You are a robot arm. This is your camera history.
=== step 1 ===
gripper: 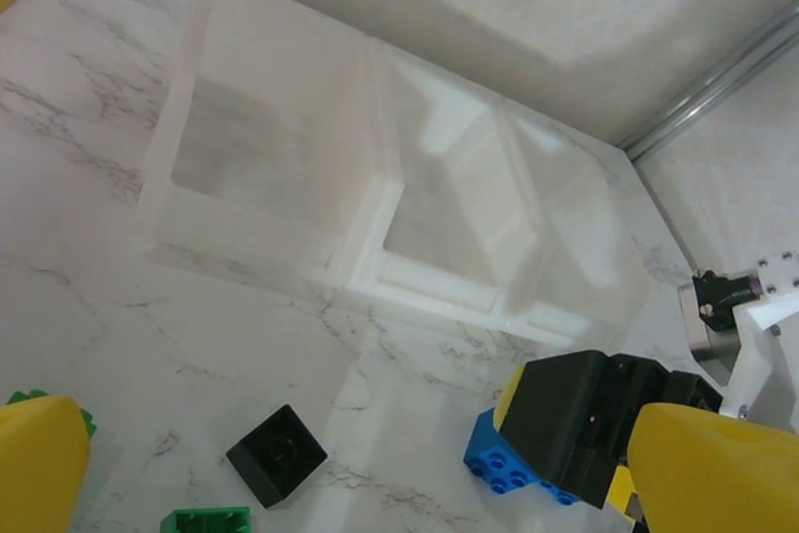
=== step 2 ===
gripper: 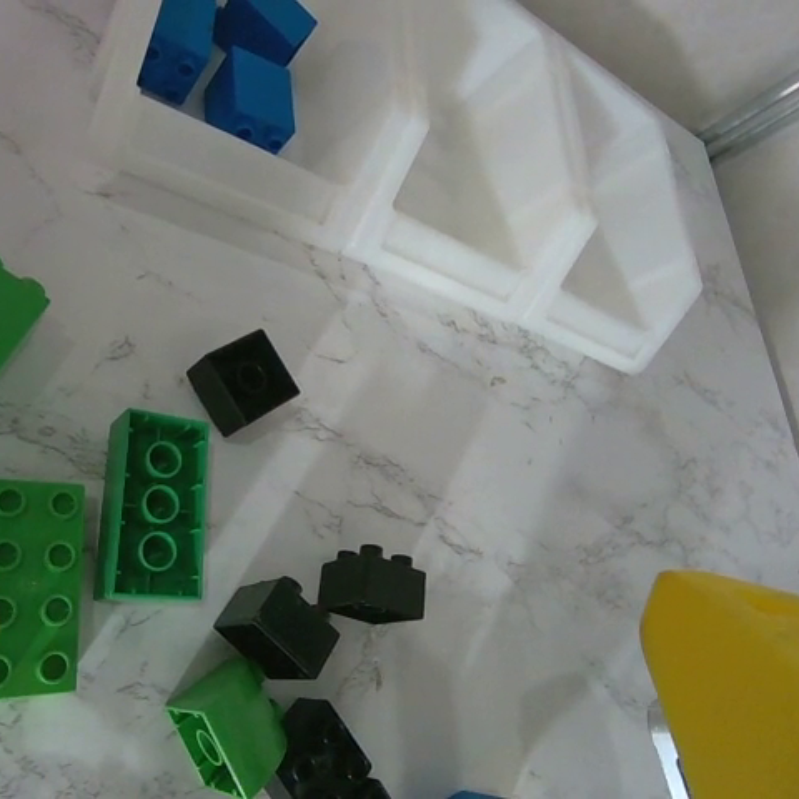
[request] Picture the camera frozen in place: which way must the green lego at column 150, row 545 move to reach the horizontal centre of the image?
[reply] Right
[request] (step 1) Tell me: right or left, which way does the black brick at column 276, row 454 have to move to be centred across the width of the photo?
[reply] Right
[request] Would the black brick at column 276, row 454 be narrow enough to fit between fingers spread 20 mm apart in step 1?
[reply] No
